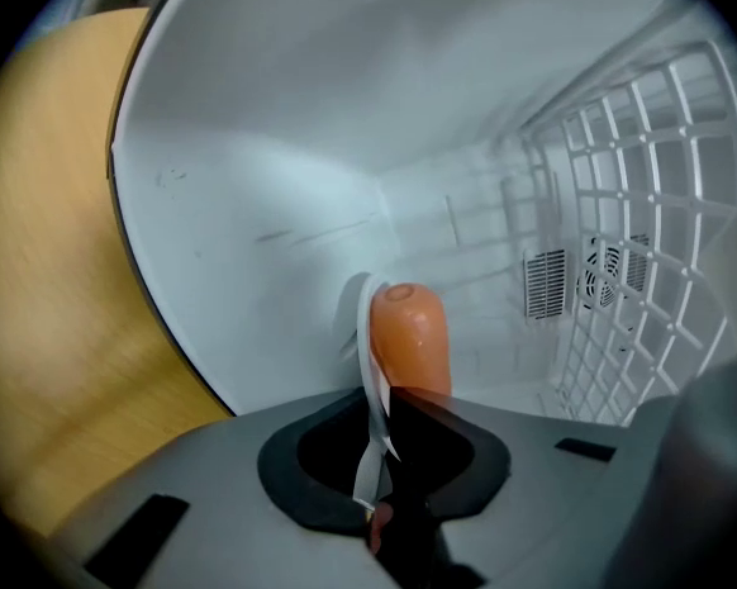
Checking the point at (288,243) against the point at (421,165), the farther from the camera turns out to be the point at (421,165).
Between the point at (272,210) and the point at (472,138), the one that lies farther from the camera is the point at (472,138).
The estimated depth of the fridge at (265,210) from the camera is 0.073 meters.
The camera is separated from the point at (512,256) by 0.178 meters.
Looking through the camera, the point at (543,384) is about 0.215 meters away.
